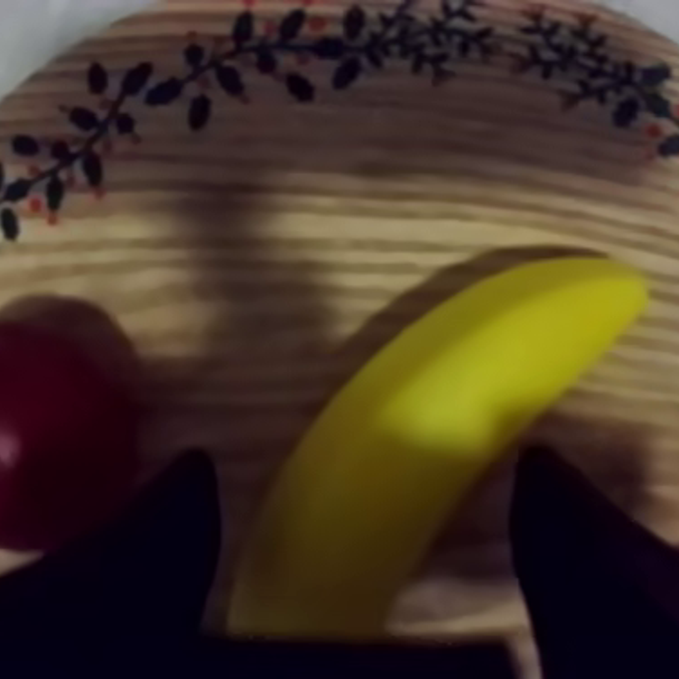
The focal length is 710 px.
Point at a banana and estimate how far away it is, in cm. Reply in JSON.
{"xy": [436, 407], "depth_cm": 12.3}
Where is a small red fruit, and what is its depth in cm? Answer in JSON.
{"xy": [20, 434], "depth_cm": 11.4}
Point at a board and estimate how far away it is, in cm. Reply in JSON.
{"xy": [307, 197], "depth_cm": 14.9}
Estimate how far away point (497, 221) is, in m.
0.151
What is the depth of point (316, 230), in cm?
15.0
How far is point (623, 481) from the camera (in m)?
0.161
